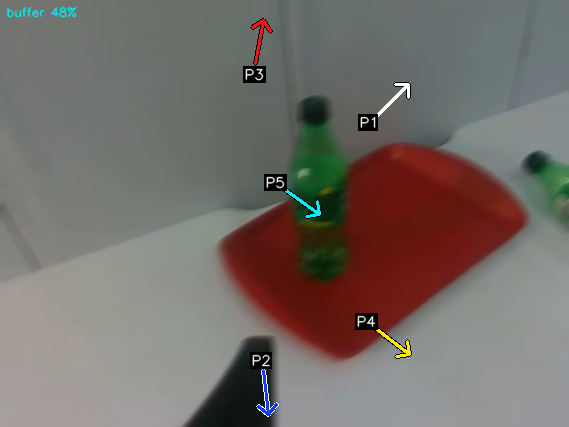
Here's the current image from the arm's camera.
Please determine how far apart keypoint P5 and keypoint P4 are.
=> roughly 18.3 cm
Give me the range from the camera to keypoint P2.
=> roughly 7.8 cm
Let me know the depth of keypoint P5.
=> roughly 60.7 cm
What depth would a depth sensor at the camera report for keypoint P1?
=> roughly 82.2 cm
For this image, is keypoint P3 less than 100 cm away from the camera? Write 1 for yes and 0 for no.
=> 1
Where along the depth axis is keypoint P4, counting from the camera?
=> roughly 60.4 cm
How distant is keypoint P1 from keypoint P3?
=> roughly 26.4 cm
